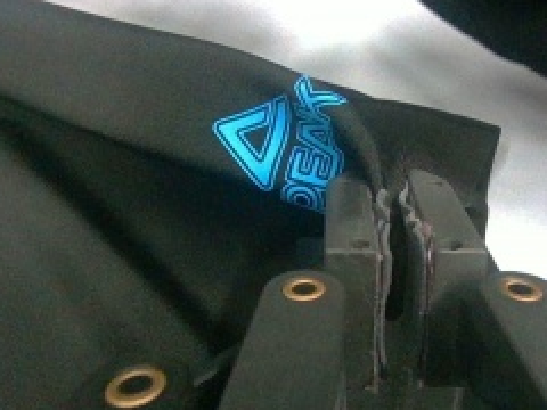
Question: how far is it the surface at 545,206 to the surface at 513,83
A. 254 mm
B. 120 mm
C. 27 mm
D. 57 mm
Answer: D

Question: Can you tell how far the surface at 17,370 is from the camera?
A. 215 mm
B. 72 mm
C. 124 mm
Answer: C

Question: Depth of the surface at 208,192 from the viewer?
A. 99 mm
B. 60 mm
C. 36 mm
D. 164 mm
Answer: D

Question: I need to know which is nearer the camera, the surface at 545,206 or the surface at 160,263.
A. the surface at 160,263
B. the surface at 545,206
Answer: A

